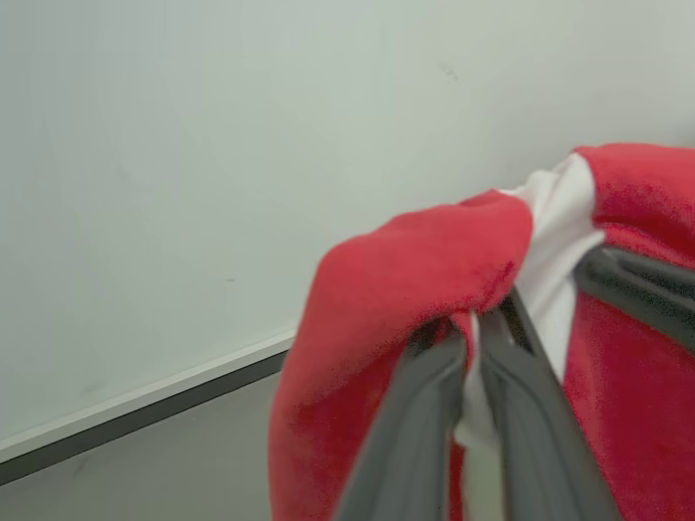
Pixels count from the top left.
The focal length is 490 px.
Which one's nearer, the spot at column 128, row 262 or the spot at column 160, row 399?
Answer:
spot at column 128, row 262
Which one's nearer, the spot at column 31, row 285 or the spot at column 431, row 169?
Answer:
spot at column 31, row 285
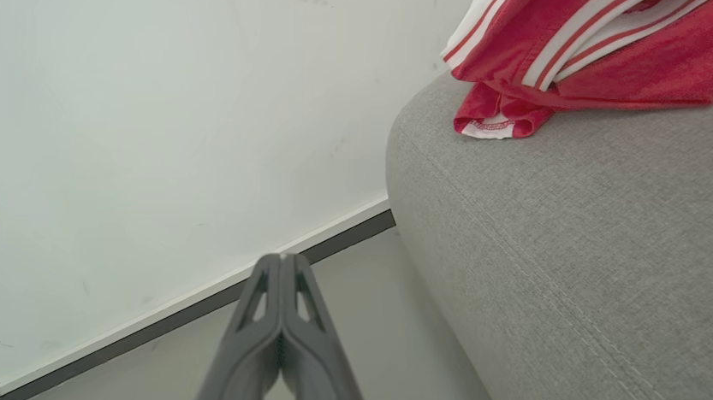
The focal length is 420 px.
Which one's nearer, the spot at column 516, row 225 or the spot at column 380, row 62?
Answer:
spot at column 516, row 225
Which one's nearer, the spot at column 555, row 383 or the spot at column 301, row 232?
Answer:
spot at column 555, row 383
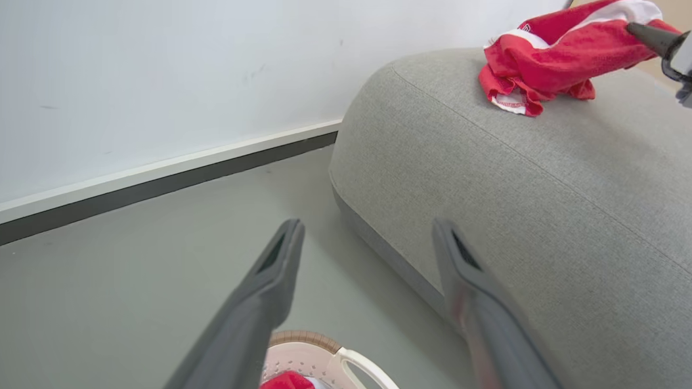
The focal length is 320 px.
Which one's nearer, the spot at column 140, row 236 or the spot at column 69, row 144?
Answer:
spot at column 69, row 144
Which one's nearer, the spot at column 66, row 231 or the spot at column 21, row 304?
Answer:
spot at column 21, row 304
